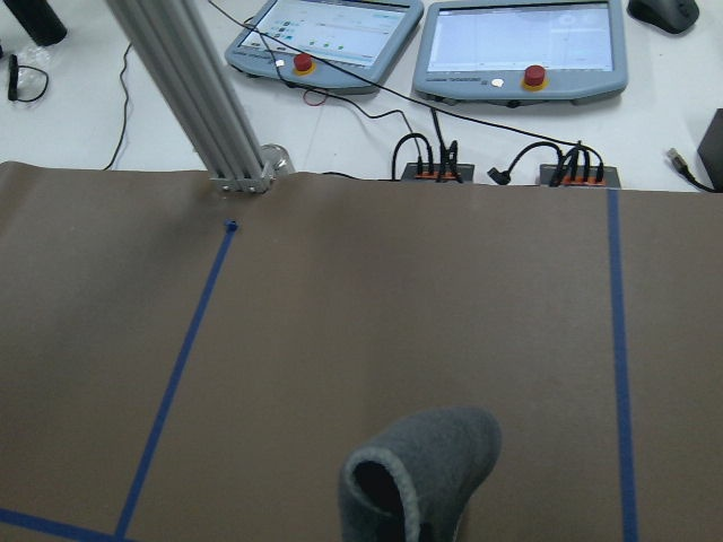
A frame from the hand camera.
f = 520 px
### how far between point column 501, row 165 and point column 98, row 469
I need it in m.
That's roughly 0.580 m.

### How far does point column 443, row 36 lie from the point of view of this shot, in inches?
Looks like 32.5 in.

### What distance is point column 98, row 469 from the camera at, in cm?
Roughly 46.5 cm.

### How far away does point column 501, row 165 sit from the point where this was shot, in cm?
Roughly 70.4 cm from the viewpoint.

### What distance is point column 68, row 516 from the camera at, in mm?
447 mm or so.

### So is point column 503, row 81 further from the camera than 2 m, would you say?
No.

